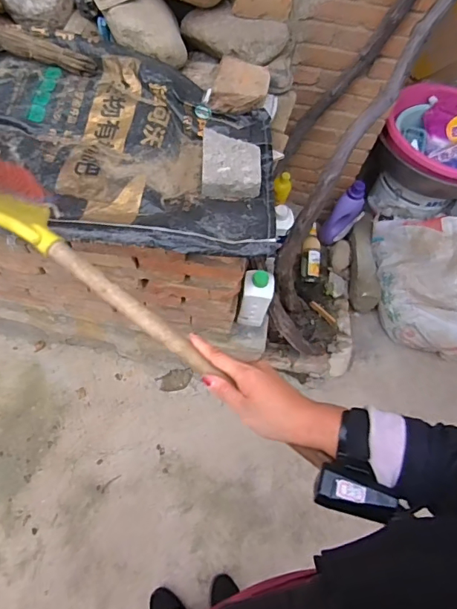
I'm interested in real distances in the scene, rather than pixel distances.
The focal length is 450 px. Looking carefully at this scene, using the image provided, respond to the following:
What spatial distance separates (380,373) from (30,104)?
1.448 meters

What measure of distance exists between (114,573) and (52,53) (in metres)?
1.368

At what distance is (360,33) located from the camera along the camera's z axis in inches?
45.54

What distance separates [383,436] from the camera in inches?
16.88

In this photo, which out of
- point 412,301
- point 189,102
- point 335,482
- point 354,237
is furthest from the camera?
point 354,237

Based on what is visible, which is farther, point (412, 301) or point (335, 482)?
point (412, 301)

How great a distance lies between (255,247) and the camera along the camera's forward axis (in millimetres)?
749

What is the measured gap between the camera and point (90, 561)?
134.1 centimetres

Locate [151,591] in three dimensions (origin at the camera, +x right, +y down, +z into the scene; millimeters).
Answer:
(-218, 790, 1322)

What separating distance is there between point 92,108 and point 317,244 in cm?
104.6

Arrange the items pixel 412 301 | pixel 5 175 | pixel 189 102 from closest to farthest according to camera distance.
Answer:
pixel 5 175 < pixel 189 102 < pixel 412 301

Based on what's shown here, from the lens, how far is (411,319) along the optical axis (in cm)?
162.4

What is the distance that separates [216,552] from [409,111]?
5.235 feet

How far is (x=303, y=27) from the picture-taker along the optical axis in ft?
3.840

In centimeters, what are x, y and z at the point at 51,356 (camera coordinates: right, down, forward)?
(-63.0, 18.1, 158.7)

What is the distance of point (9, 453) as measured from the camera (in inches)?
55.61

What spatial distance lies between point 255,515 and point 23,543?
67.1 cm

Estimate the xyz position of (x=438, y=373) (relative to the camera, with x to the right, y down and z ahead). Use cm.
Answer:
(75.3, 24.1, 168.3)

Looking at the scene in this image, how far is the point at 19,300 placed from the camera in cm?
129.5

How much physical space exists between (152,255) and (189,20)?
56.2 cm

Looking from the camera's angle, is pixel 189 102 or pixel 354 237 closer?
pixel 189 102

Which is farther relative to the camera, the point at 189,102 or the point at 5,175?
the point at 189,102

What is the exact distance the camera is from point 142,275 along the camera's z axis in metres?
1.048
